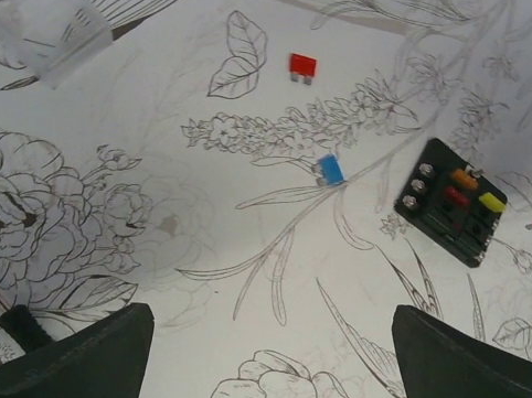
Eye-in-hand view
Centering the tool tip on the small red fuse seen at (304, 65) calls for a sideways translation of 26 mm right.
Relative to the gripper, the blue fuse seen at (328, 168) is on the right.
Depth-wise, along the approach, the blue fuse seen at (328, 168) lies in front of the fingers by 162 mm.
